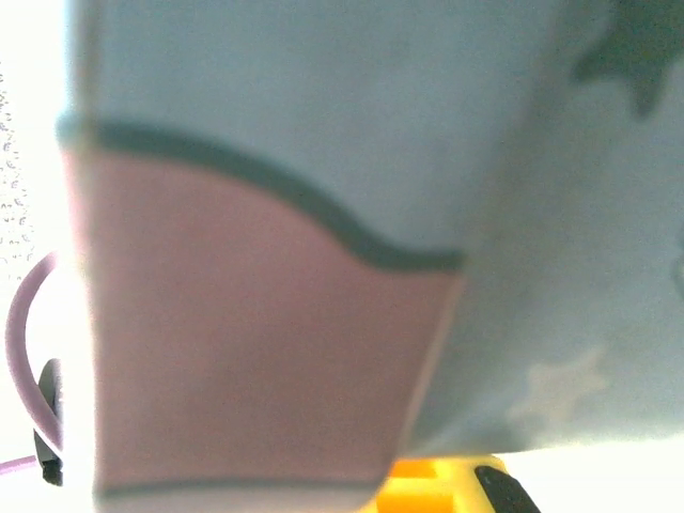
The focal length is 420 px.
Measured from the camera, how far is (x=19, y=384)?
153 millimetres

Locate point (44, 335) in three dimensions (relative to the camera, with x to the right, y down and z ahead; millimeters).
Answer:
(-519, 129, 725)

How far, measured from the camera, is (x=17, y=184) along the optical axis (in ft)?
2.205

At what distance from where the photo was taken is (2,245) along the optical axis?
2.221 ft

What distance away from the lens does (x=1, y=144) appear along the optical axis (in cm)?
66.1

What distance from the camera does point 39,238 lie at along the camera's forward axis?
0.689 meters

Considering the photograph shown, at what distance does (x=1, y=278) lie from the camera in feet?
2.238

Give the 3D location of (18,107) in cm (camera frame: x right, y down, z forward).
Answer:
(-51.4, -24.4, 66.1)

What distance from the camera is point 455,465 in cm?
6.5

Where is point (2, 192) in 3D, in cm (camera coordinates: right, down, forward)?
(-54.6, -11.0, 66.9)

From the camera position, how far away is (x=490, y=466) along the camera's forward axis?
6.5 cm

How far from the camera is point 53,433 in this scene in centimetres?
15.9
